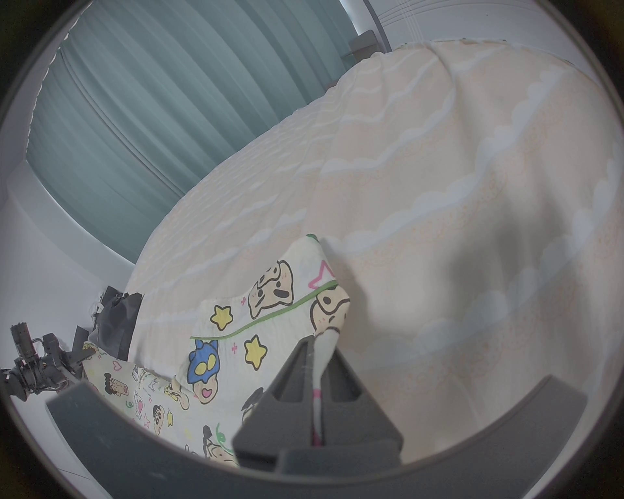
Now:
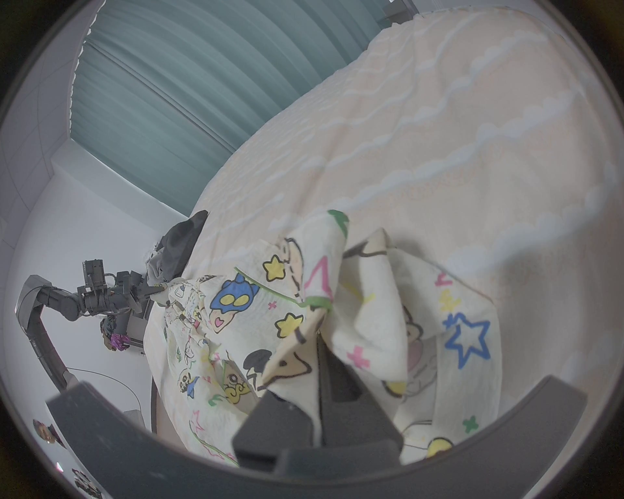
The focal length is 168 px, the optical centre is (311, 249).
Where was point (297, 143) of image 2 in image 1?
[243, 240]
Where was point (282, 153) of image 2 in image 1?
[222, 250]
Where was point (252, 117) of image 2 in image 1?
[202, 157]
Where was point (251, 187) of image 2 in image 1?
[181, 304]
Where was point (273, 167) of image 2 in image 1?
[208, 280]
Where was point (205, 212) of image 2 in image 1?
[137, 296]
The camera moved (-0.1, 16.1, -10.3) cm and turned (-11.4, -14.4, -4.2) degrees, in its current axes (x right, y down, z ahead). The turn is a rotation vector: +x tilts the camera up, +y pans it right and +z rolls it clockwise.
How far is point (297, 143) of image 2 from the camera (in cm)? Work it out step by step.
Match in image 1: (243, 240)
Lens distortion: too large to triangulate
Depth by eye ≈ 31.3 cm
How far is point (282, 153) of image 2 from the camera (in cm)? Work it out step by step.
Match in image 1: (222, 250)
Lens distortion: too large to triangulate
Depth by eye ≈ 33.7 cm
